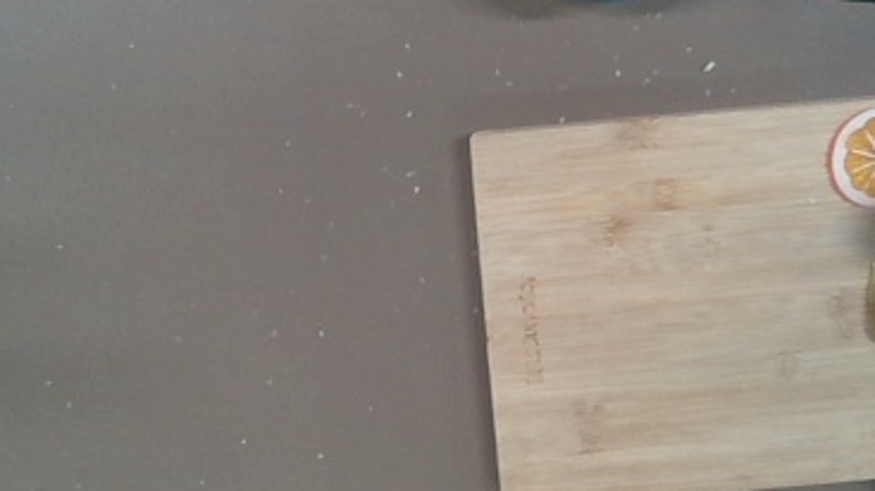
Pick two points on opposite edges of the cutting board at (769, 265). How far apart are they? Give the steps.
Physical size ≈ 23.7 cm
Edge pixels: (756, 109), (788, 487)
Size in the image = √((788 − 756)² + (487 − 109)²) = 379 px
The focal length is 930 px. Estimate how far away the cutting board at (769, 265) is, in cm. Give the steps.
Depth = focal length × physical size / size in the image = 930 × 23.7 / 379 = 58.2 cm
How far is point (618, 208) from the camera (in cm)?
53.6
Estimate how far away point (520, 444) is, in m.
0.569
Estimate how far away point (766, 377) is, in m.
0.556
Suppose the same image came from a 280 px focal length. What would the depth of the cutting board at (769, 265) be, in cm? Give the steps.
Depth = focal length × physical size / size in the image = 280 × 23.7 / 379 = 17.5 cm
